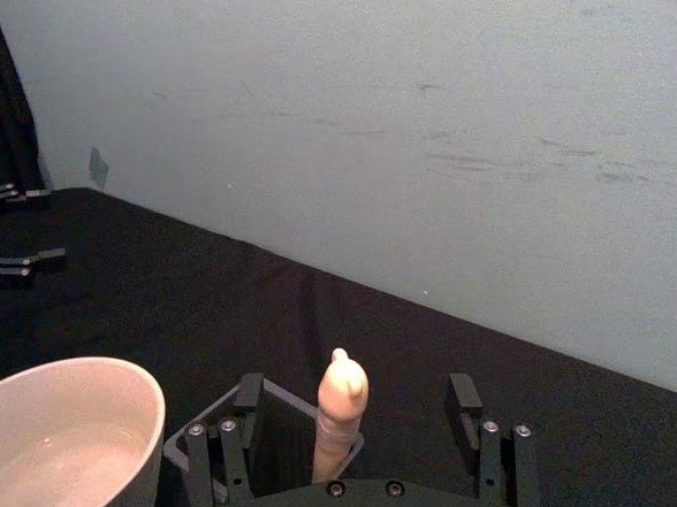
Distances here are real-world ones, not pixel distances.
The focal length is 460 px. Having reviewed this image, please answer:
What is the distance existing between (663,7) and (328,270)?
384 mm

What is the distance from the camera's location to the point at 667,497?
11.19 inches

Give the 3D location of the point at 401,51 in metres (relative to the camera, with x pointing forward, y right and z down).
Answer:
(0.390, 0.055, -0.176)

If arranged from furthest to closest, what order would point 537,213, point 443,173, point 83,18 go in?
point 83,18 → point 443,173 → point 537,213

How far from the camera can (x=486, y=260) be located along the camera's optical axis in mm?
422

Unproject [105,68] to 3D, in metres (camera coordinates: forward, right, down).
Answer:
(0.651, -0.341, -0.272)

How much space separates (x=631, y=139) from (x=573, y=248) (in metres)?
0.094

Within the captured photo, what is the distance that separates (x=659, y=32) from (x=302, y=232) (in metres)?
0.379

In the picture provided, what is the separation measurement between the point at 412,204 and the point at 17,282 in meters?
0.336

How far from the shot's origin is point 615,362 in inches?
15.34

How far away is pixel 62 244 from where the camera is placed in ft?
2.022

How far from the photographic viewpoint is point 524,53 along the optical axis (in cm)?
33.6

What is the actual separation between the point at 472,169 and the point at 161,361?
1.056ft

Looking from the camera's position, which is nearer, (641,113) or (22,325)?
(641,113)

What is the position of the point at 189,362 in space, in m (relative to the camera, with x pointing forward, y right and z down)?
(0.398, -0.131, 0.096)

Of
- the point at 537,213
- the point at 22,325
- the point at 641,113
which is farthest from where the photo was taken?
the point at 22,325

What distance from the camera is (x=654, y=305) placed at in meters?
0.353

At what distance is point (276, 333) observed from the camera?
0.432 meters

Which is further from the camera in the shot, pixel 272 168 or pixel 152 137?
pixel 152 137

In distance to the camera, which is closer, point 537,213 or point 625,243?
point 625,243

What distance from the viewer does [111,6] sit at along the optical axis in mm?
590

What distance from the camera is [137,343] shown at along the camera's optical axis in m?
0.424

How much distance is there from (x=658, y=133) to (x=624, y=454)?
22.1 cm
